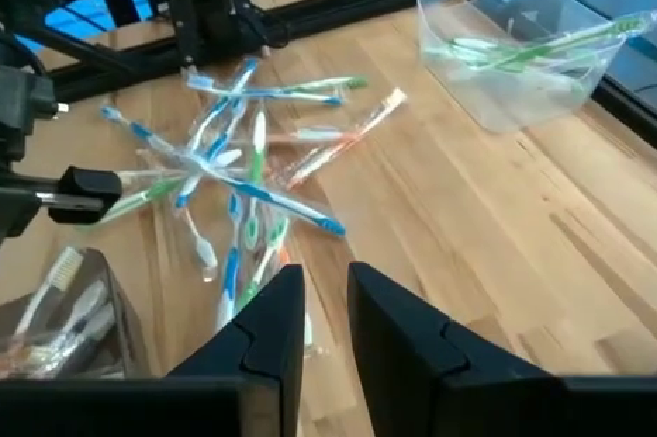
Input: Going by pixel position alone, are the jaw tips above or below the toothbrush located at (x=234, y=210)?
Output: below
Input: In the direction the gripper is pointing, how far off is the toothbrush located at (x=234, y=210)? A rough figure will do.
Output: 32cm
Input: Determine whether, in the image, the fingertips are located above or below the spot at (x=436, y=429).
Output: above
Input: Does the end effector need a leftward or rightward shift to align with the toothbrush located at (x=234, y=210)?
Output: left
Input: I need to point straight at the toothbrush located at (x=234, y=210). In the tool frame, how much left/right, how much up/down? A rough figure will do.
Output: left: 6cm / down: 11cm
